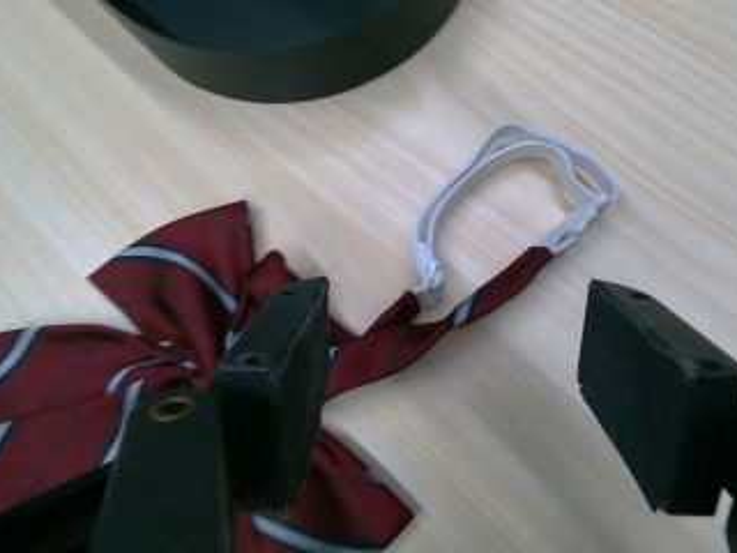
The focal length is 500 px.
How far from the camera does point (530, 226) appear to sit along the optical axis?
0.557 feet

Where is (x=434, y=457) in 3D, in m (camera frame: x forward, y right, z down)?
(0.155, 0.021, 0.056)

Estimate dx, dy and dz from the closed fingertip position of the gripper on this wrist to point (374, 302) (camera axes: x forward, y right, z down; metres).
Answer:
(0.060, -0.015, 0.003)

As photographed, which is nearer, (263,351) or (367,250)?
(263,351)

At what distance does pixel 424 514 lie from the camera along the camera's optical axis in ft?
0.496

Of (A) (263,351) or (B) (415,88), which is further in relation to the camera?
(B) (415,88)

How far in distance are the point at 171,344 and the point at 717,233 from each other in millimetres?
187

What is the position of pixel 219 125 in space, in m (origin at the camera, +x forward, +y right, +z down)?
(0.199, -0.057, -0.059)

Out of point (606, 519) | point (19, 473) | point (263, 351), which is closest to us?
point (263, 351)

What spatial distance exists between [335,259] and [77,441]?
4.03 inches

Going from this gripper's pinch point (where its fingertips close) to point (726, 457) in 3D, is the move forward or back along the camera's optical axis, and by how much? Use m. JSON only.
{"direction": "back", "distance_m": 0.045}

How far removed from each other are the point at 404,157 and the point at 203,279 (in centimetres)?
8.2

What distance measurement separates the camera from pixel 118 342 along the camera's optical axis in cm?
17.5

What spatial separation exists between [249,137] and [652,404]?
0.168 m

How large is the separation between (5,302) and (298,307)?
0.522 ft

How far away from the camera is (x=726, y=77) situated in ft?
0.567

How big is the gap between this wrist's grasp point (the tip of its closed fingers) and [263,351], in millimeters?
50

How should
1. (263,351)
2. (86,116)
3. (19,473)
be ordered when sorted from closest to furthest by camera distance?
1. (263,351)
2. (19,473)
3. (86,116)

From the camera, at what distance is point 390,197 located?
7.10 inches

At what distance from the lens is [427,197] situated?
7.02 inches

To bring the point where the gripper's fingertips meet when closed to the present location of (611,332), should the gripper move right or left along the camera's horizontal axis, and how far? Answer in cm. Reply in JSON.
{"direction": "right", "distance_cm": 2.5}

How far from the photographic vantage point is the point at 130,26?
0.186 metres

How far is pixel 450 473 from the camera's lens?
0.153 meters

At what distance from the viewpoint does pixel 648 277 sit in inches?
6.28

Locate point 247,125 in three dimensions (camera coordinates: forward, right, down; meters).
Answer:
(0.197, -0.046, -0.058)

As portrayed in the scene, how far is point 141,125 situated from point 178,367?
0.329 feet

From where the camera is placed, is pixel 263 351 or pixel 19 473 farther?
pixel 19 473
